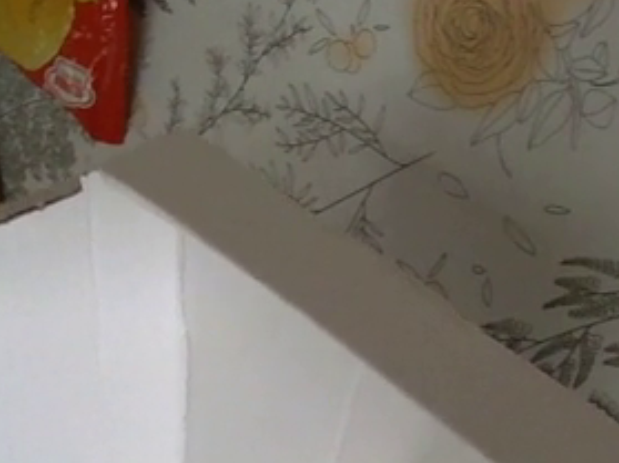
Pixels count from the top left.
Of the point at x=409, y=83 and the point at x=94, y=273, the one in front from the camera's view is the point at x=94, y=273.
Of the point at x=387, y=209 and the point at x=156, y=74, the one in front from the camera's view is the point at x=387, y=209.
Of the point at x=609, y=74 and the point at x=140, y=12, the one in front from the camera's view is the point at x=609, y=74.
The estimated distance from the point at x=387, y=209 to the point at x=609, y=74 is 7.9 cm.
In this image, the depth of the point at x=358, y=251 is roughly 17.9 cm.
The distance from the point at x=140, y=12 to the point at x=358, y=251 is 18.4 cm.
